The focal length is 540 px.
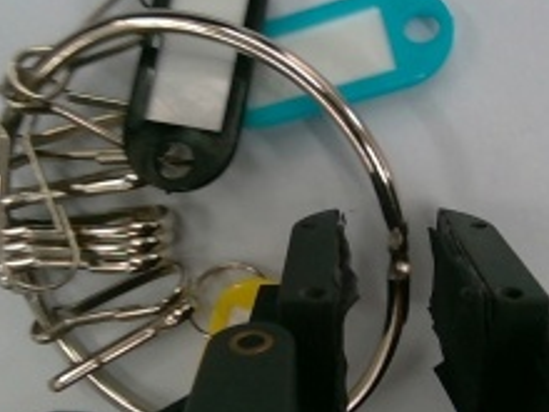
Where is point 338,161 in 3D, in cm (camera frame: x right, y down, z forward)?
(1.3, -0.9, 11.2)

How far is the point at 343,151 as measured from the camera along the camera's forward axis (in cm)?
11.1

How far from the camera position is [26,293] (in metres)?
0.124

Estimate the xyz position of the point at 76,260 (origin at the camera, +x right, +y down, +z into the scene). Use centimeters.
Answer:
(-3.9, 1.1, 11.5)

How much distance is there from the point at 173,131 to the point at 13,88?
0.029m

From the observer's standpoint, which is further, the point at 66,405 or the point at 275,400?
the point at 66,405

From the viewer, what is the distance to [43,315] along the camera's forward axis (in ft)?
0.408

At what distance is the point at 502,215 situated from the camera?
107 millimetres

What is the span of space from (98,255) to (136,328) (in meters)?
0.019

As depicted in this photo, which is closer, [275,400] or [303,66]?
[275,400]

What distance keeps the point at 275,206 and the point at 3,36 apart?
67 mm

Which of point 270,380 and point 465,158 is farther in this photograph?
point 465,158

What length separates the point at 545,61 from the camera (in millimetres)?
100

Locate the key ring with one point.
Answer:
(190, 213)

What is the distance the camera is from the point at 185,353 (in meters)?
0.126

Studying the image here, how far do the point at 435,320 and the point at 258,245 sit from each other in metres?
0.044

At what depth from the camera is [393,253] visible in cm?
8.0

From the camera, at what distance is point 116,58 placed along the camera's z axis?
0.388 ft
